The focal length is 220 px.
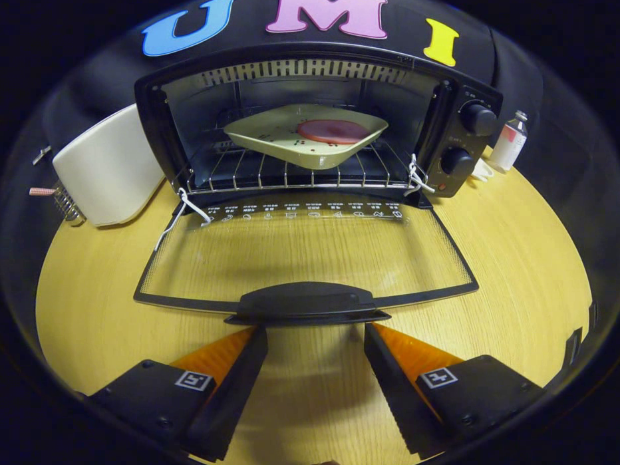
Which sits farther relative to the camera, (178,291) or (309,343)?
(178,291)

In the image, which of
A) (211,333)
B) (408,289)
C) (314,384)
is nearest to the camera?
(314,384)

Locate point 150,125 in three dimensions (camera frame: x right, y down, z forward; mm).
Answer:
(-145, -114, 133)

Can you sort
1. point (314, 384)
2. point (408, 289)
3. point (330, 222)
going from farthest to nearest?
point (330, 222) → point (408, 289) → point (314, 384)

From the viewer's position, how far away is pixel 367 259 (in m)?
0.200

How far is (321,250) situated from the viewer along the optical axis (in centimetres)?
20.5

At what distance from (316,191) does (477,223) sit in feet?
0.734

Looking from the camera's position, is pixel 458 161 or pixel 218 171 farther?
pixel 218 171

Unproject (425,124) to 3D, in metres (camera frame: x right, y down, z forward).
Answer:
(0.105, -0.116, 0.157)

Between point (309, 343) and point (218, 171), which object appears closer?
point (309, 343)

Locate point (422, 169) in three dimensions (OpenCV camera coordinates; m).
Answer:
(0.114, -0.075, 0.195)

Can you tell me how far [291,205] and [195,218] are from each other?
115mm

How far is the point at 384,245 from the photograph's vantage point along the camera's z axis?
21.1 cm

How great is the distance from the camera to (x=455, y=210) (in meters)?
0.248

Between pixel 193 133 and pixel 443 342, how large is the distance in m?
0.342

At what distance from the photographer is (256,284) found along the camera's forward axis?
0.593 ft

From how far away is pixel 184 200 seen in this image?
196 millimetres

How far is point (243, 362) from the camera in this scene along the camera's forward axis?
89mm

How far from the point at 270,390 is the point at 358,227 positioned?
0.634 feet

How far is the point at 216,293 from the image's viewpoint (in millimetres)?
173

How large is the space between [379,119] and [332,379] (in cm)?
30.1

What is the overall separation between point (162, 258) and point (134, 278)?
0.049m

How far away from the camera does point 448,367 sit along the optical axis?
0.200ft
